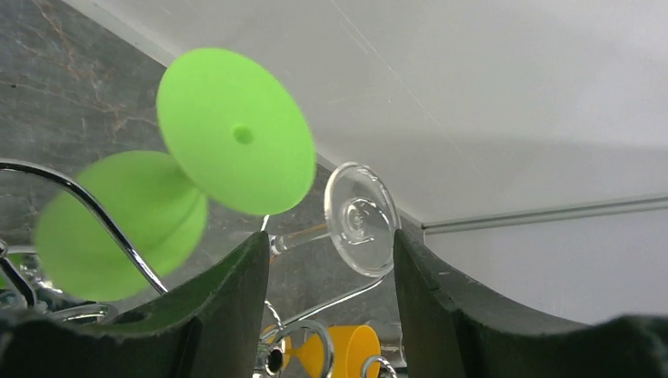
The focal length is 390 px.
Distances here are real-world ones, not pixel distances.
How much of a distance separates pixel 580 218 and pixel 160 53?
959 millimetres

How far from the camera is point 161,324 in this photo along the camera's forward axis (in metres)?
0.065

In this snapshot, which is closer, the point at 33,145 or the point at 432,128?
the point at 33,145

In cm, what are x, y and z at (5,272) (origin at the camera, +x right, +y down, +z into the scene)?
(-29.2, 7.4, 34.9)

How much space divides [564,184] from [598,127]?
0.225 m

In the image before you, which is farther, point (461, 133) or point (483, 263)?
point (483, 263)

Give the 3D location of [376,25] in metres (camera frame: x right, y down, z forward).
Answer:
(0.053, -0.203, 0.485)

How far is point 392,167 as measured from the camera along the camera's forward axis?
834 millimetres

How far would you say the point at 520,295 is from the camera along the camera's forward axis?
95.9cm

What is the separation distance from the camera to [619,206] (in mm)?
885

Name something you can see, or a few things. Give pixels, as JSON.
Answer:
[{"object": "green wine glass", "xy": [149, 203]}]

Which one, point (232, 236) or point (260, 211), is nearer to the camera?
point (260, 211)

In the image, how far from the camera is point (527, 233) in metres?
0.998

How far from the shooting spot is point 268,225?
2.093 ft

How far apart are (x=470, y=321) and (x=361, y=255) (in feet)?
0.552

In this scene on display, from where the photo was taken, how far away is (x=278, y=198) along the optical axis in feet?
0.565

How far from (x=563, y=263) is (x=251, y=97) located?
982 mm

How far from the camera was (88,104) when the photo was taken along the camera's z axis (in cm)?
44.5
